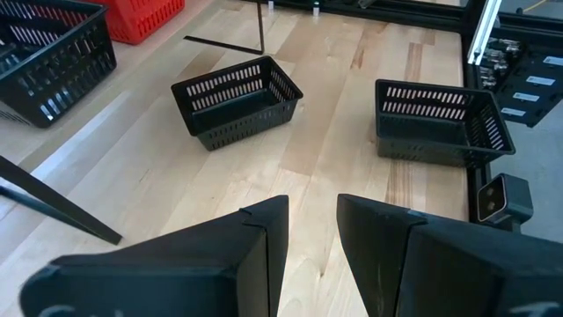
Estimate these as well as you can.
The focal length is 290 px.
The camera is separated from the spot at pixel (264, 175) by 358 mm.
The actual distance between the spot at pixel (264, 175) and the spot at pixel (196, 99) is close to 163 mm.
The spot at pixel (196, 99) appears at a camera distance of 419 mm.
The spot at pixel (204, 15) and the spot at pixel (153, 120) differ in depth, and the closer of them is the spot at pixel (204, 15).
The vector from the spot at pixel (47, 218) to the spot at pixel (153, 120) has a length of 178 mm.
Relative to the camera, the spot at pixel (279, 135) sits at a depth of 405 mm.
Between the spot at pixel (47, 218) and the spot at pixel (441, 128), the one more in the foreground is the spot at pixel (47, 218).
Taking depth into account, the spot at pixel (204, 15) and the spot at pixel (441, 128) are 367 mm apart.
